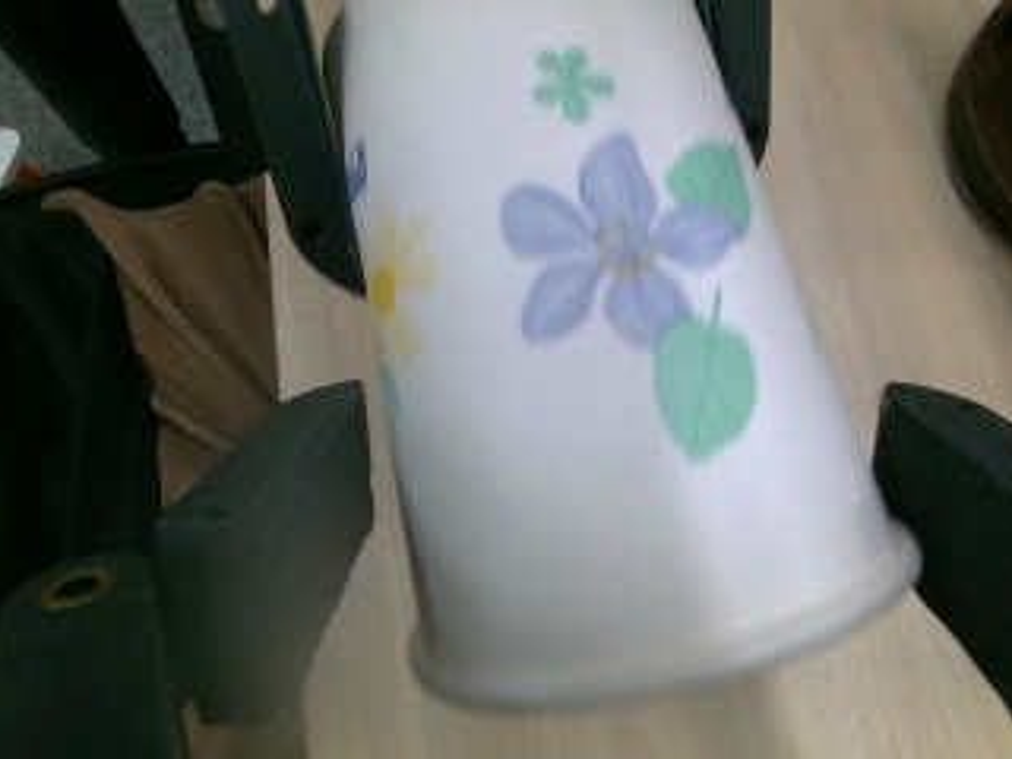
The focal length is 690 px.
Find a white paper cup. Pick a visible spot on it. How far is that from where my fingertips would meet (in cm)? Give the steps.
Where the fingertips would meet: at (612, 418), depth ≈ 11.2 cm
White paper cup: at (656, 536), depth ≈ 6.2 cm
Ahead = object depth − fingertip depth = 6.2 − 11.2 = -5.0 cm
Right of the fingertips ≈ 0.0 cm
Down from the fingertips ≈ 0.8 cm
Distance = √(ahead² + right² + down²) = √((-5.0)² + 0.0² + 0.8²) = 5.1 cm
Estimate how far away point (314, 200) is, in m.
0.087
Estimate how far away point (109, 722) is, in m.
0.047
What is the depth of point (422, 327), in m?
0.073
